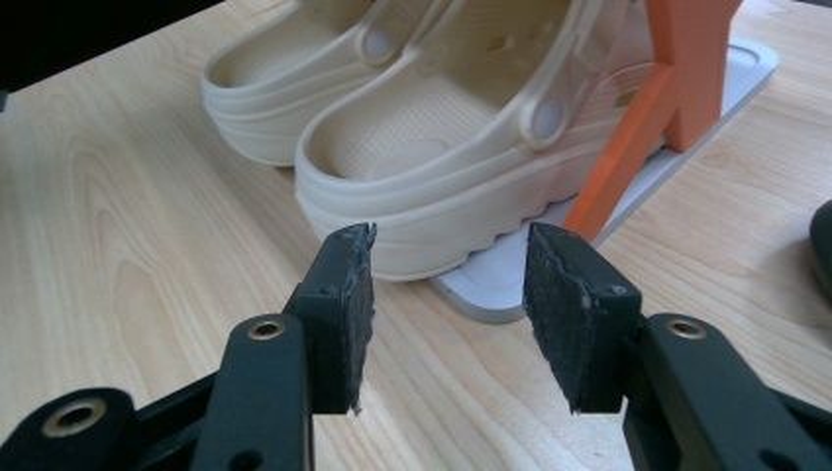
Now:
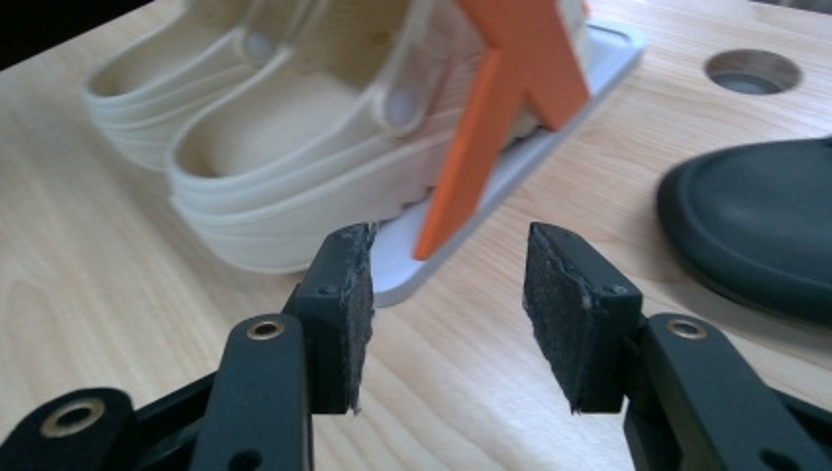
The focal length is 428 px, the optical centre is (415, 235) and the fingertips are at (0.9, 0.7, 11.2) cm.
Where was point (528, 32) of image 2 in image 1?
[701, 46]
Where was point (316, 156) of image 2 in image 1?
[459, 164]
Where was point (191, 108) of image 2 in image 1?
[303, 105]
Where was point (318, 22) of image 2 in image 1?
[448, 24]
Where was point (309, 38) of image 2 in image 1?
[436, 39]
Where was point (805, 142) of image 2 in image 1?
out of view
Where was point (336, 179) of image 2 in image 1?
[472, 189]
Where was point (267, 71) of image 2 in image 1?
[392, 71]
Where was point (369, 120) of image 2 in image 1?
[513, 131]
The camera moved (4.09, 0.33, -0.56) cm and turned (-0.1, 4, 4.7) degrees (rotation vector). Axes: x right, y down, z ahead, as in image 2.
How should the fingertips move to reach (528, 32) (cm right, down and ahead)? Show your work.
Match in image 1: (701, 46)
Lens distortion: small
With the camera's turn undone = (701, 46) rotated by (0.1, -4, -4.7) degrees = (644, 32)
Shift in x = 644 − 528 = 116 px
Pixels from centre = 644 − 415 = 229 px
Depth = (focal length × move right − pixels from centre × move ahead) ÷ shift = (428 × 4.09 − 229 × (-0.56)) ÷ 116 = (1750.52 − (-128.24)) ÷ 116 = 1878.76 ÷ 116 = 16.2 cm
Right of the camera = (x − centre x) × depth ÷ focal length = (528 − 415) × 16.2 ÷ 428 = 4.3 cm
Down from the camera = (y − centre y) × depth ÷ focal length = (32 − 235) × 16.2 ÷ 428 = -7.7 cm
Offset = (right, down, depth) − fingertips = (4.3, -7.7, 16.2) − (0.9, 0.7, 11.2) = (3.4, -8.4, 5.0) cm
Between the fingers? no
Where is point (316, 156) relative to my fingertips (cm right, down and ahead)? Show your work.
Match in image 1: (459, 164)
Lens distortion: small
With the camera's turn undone = (459, 164) rotated by (0.1, -4, -4.7) degrees = (423, 161)
Shift in x = 423 − 316 = 107 px
Pixels from centre = 423 − 415 = 8 px
Depth = (focal length × move right − pixels from centre × move ahead) ÷ shift = (428 × 4.09 − 8 × (-0.56)) ÷ 107 = (1750.52 − (-4.48)) ÷ 107 = 1755 ÷ 107 = 16.4 cm
Right of the camera = (x − centre x) × depth ÷ focal length = (316 − 415) × 16.4 ÷ 428 = -3.8 cm
Down from the camera = (y − centre y) × depth ÷ focal length = (156 − 235) × 16.4 ÷ 428 = -3.0 cm
Offset = (right, down, depth) − fingertips = (-3.8, -3.0, 16.4) − (0.9, 0.7, 11.2) = (-4.7, -3.7, 5.2) cm
Between the fingers? no
